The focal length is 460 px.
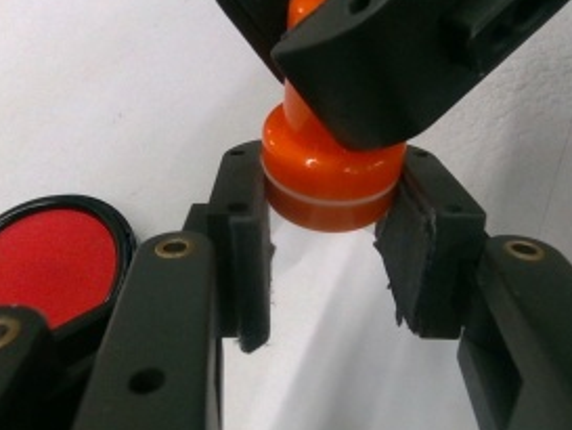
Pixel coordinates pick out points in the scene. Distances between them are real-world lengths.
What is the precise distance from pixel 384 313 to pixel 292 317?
0.100ft

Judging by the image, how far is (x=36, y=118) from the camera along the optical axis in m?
0.215

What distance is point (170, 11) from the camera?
25.0 centimetres

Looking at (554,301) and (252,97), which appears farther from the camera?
(252,97)

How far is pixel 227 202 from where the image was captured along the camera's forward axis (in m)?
0.079

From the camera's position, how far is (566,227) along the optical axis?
158 millimetres

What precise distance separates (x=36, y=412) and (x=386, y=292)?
11.7cm

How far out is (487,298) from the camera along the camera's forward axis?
0.237 ft

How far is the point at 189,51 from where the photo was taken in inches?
9.05

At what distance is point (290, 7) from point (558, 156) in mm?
146

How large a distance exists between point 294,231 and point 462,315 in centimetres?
9.0

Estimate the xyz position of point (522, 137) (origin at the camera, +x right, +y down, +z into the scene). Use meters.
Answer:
(0.095, -0.031, 0.181)

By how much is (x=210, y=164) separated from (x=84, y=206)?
0.051m

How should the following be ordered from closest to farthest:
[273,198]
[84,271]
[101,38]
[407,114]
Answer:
[407,114] < [273,198] < [84,271] < [101,38]

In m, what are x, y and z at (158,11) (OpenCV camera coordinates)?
(-0.070, -0.111, 0.251)

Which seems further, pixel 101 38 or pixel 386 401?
pixel 101 38

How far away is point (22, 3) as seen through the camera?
27.0 cm

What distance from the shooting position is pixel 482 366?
0.075m

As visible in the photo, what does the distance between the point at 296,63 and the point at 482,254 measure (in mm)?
46

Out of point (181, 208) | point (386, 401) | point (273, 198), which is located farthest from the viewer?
point (181, 208)

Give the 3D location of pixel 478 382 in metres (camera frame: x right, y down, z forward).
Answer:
(0.032, 0.028, 0.075)

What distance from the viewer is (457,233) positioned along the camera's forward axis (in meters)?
0.077

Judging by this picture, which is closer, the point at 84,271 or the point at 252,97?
the point at 84,271
